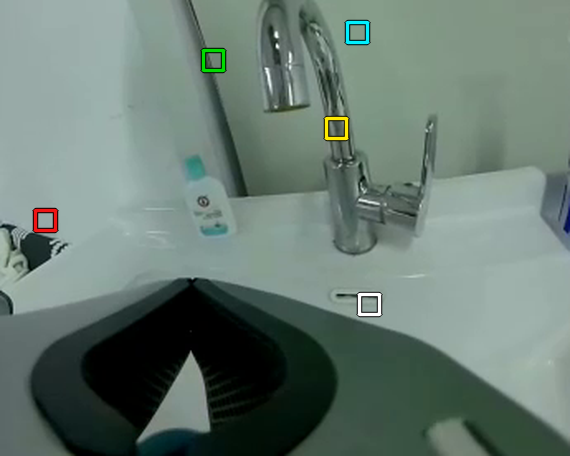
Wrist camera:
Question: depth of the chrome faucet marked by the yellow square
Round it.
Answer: ~23 centimeters

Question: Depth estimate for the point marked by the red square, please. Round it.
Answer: ~73 centimeters

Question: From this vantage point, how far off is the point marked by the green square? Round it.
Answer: ~42 centimeters

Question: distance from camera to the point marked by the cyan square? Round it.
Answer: ~35 centimeters

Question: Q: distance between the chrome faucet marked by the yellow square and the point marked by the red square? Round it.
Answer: ~114 centimeters

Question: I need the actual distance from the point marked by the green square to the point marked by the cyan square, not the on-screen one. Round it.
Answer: ~28 centimeters

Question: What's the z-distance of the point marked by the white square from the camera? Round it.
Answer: ~28 centimeters

